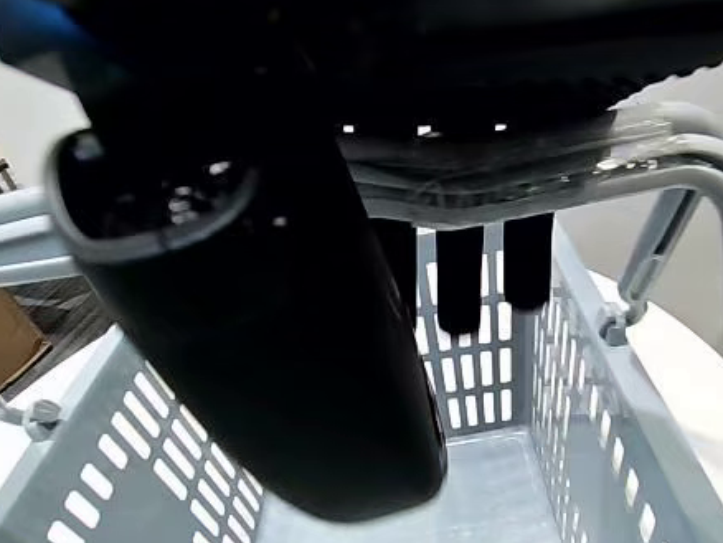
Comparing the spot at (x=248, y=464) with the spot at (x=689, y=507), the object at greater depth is the spot at (x=689, y=507).
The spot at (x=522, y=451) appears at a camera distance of 39cm.
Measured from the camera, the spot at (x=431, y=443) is 8cm away.
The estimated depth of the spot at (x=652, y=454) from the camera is 17cm.
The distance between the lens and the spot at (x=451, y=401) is 41cm.
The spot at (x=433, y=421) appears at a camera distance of 8cm.
